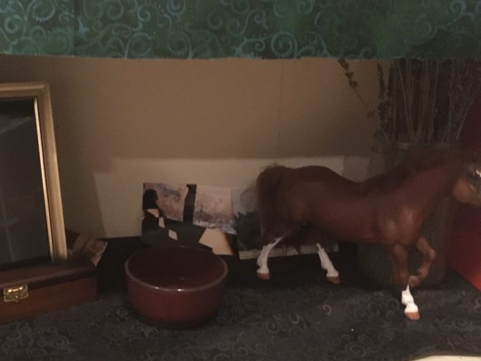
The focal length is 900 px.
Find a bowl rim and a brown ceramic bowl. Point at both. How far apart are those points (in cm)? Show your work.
Bowl rim: at (177, 288), depth ≈ 108.2 cm
Brown ceramic bowl: at (176, 285), depth ≈ 118.4 cm
Gap in the image plane ≈ 0.7 cm
Depth gap = 118.4 - 108.2 = 10.2 cm
Total distance = sqrt(gap in the image plane^2 + depth gap^2) = sqrt(0.7^2 + 10.2^2) = 10.2 cm
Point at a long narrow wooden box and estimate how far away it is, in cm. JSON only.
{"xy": [6, 296], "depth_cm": 110.7}
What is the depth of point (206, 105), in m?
1.28
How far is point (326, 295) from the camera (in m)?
1.18
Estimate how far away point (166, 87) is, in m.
1.27
